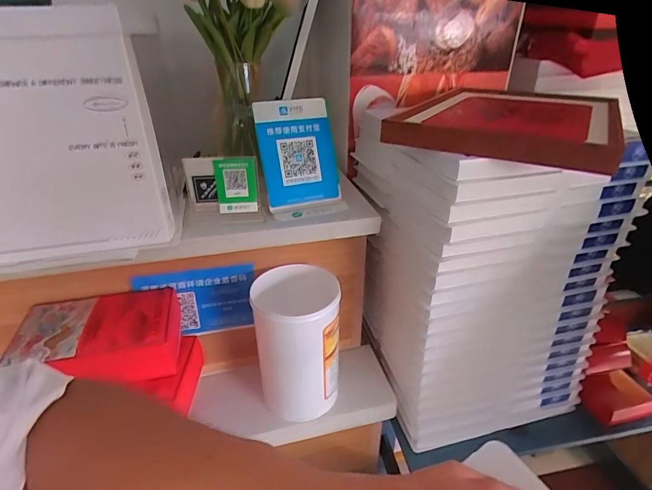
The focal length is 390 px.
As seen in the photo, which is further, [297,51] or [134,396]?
[297,51]

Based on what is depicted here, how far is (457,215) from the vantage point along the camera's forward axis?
472mm

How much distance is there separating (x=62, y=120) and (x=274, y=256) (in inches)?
12.65

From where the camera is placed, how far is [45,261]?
451 millimetres

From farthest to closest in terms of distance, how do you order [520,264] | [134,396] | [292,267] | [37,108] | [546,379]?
[546,379] > [292,267] > [520,264] > [37,108] > [134,396]

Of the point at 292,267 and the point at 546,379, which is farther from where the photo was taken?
the point at 546,379

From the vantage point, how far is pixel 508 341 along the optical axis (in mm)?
609

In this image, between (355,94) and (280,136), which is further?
(355,94)

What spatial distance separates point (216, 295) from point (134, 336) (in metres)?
0.137

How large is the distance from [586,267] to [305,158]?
45.8 cm

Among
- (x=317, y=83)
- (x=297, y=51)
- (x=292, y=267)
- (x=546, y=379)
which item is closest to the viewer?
(x=292, y=267)

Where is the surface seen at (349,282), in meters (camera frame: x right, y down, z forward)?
(0.042, 0.065, 0.681)

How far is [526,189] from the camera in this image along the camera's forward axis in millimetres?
479

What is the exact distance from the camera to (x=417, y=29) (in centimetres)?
71.3

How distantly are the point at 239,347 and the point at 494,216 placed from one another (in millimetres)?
460

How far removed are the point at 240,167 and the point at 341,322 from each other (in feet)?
1.133

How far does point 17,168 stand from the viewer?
0.413 meters

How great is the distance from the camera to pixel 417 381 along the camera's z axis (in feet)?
1.977

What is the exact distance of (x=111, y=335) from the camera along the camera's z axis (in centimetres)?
50.2

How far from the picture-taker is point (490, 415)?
0.690 m

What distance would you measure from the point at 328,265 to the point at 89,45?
1.414 feet

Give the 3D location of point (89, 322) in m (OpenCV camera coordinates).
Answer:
(-0.317, 0.104, 0.521)

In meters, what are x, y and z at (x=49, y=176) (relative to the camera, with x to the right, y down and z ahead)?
(-0.304, -0.076, 0.428)
